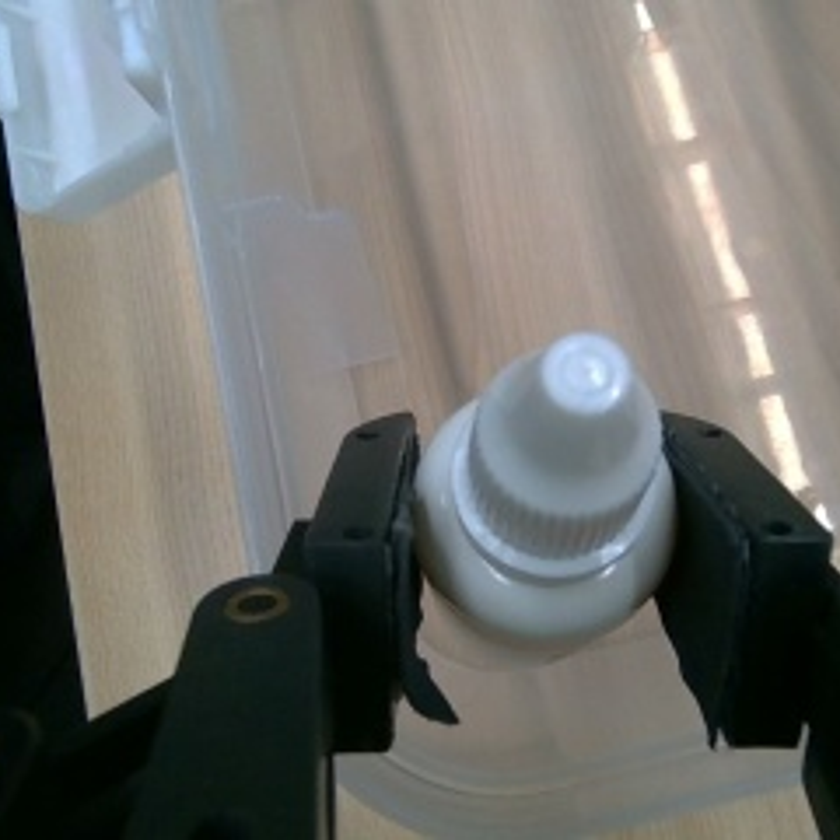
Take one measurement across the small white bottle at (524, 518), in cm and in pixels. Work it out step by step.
Real span ≈ 3.0 cm
Edge pixels: (431, 575), (659, 438)
Span in the image = √((659 − 431)² + (575 − 438)²) = 266 px
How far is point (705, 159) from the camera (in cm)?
22.6
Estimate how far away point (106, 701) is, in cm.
20.4
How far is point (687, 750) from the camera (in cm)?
20.0
